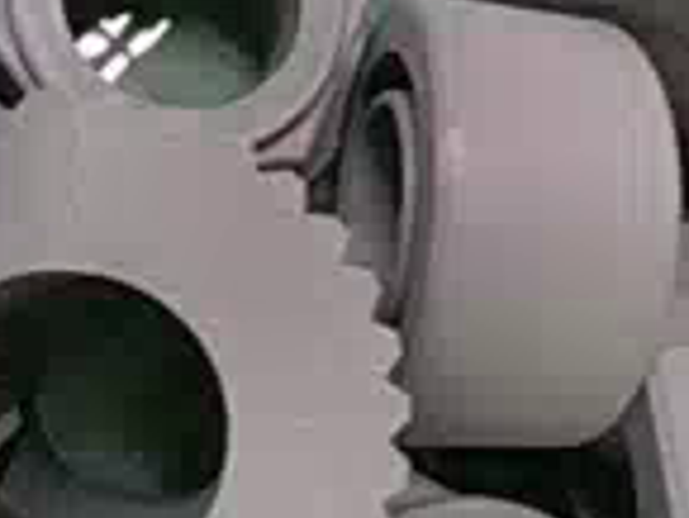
| depth of the surface at <420, 396> (m) | 0.192 |
| farther of the surface at <387, 173> and the surface at <387, 349> | surface at <387, 173> |
| depth separation the surface at <358, 363> to the surface at <387, 102> (m) | 0.040 |
